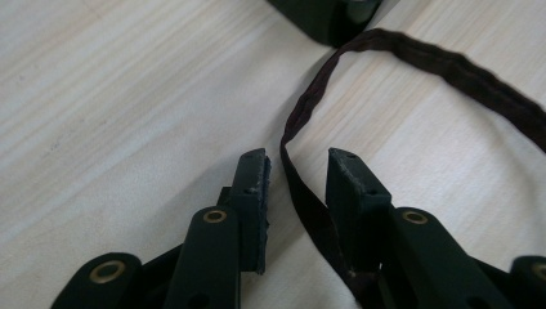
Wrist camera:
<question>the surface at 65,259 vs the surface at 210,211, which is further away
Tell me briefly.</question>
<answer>The surface at 65,259 is more distant.</answer>
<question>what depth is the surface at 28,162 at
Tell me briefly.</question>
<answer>11.1 cm, roughly.</answer>
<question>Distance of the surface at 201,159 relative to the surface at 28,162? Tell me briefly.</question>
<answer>~6.8 cm</answer>
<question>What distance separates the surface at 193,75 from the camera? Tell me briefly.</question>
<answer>About 12.2 cm from the camera.</answer>
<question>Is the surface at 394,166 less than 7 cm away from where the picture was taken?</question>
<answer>no</answer>
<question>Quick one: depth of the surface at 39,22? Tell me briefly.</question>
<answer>12.2 cm, roughly.</answer>
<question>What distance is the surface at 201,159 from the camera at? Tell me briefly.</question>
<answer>I'd say 11.6 cm.</answer>
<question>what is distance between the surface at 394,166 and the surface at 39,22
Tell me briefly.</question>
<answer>roughly 16.8 cm</answer>
